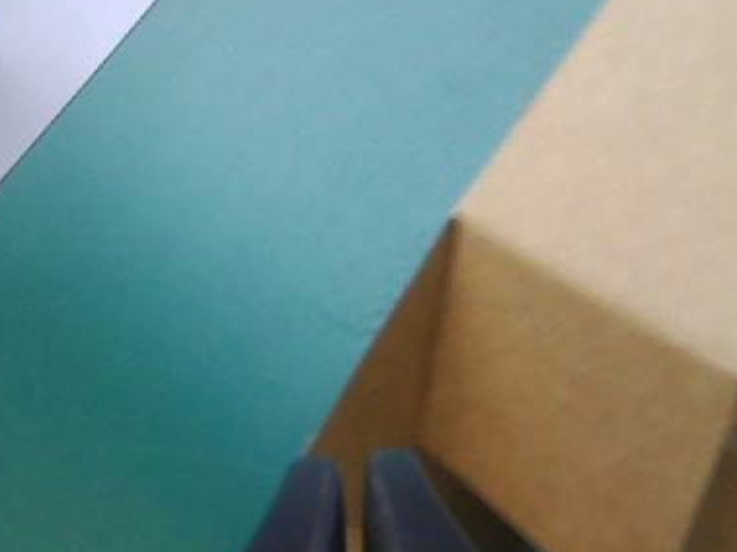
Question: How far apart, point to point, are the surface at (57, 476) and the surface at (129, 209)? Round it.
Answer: Approx. 16 cm

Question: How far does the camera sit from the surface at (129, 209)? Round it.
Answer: Approx. 58 cm

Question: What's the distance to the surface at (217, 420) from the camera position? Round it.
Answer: Approx. 51 cm

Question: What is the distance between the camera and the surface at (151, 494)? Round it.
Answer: Approx. 51 cm

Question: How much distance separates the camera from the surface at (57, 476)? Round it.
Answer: Approx. 53 cm

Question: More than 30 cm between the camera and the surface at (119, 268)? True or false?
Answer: True

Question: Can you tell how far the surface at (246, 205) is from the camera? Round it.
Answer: Approx. 55 cm

